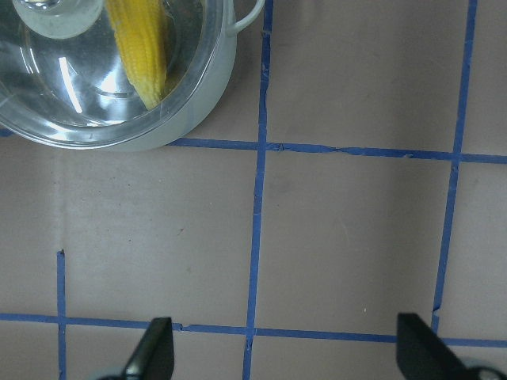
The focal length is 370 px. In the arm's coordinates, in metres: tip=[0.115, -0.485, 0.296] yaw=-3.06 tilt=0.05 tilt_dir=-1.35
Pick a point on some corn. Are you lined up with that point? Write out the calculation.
Corn: pixel (138, 21)
Going straight down, the gripper lands at: (267, 221)
Error right in the picture ≈ -0.120 m
Error up in the picture ≈ 0.206 m
Picture right, in the arm's axes = (cos(yaw), sin(yaw)) = (cos(-3.06), sin(-3.06)) = (-0.997, -0.082)
Picture up, in the arm's axes = (-sin(yaw), cos(yaw)) = (0.082, -0.997)
Move = error right · picture right + error up · picture up = -0.120 · (-0.997, -0.082) + 0.206 · (0.082, -0.997) = (0.137, -0.196) m
Target = tip + move = (0.115, -0.485) + (0.137, -0.196) = (0.252, -0.681) m
Length of the move = √(0.137² + (-0.196)²) = 0.239 m
Lined up (within 0.02 m)? 0.239 ≥ 0.02, so no
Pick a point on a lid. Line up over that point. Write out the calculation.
Lid: pixel (97, 71)
Going straight down, the gripper lands at: (267, 221)
Error right in the picture ≈ -0.183 m
Error up in the picture ≈ 0.177 m
Picture right, in the arm's axes = (cos(yaw), sin(yaw)) = (cos(-3.06), sin(-3.06)) = (-0.997, -0.082)
Picture up, in the arm's axes = (-sin(yaw), cos(yaw)) = (0.082, -0.997)
Move = error right · picture right + error up · picture up = -0.183 · (-0.997, -0.082) + 0.177 · (0.082, -0.997) = (0.197, -0.161) m
Target = tip + move = (0.115, -0.485) + (0.197, -0.161) = (0.312, -0.646) m
Length of the move = √(0.197² + (-0.161)²) = 0.254 m
Already lined up (within 0.02 m)? 0.254 ≥ 0.02, so no
